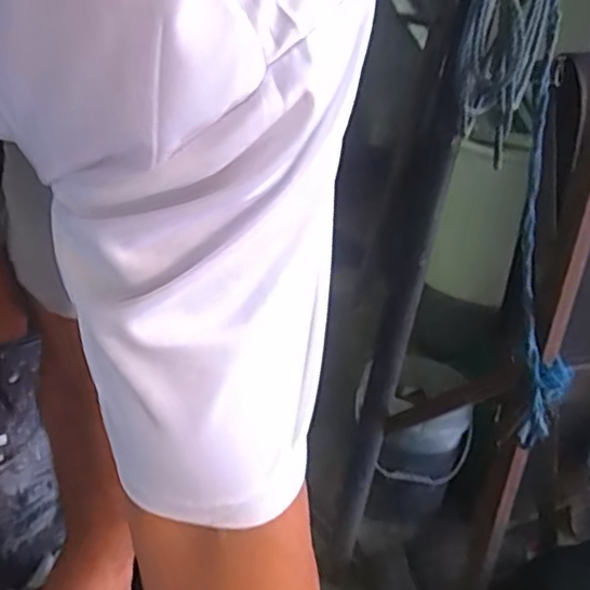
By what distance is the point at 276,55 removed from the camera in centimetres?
17.5

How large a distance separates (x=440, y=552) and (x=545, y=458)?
59.2cm

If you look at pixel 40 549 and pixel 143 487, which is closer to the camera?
pixel 143 487

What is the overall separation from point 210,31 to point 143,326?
0.323ft

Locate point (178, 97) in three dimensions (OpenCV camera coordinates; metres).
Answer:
(-0.028, -0.048, 0.164)

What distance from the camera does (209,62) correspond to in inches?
6.40

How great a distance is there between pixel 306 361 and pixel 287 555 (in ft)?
0.282

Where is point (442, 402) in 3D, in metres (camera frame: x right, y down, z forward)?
(0.398, 0.291, 1.863)

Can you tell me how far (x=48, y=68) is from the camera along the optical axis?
168 mm

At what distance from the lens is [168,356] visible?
8.94 inches

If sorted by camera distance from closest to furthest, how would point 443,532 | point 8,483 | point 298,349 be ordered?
point 298,349 < point 8,483 < point 443,532

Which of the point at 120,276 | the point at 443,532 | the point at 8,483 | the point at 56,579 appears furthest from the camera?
the point at 443,532

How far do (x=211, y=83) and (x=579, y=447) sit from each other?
186.0 cm

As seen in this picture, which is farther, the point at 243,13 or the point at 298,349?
the point at 298,349

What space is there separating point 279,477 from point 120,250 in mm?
120

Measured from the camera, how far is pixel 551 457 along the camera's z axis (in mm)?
1454

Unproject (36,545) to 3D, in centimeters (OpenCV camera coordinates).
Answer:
(-26.8, 25.8, 69.6)

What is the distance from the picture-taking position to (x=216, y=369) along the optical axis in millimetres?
233

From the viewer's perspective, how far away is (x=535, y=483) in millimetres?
1484

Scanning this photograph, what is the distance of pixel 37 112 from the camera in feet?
0.586

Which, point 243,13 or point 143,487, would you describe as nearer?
point 243,13

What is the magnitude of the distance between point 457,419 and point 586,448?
352 millimetres

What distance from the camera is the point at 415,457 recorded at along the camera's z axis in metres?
1.797
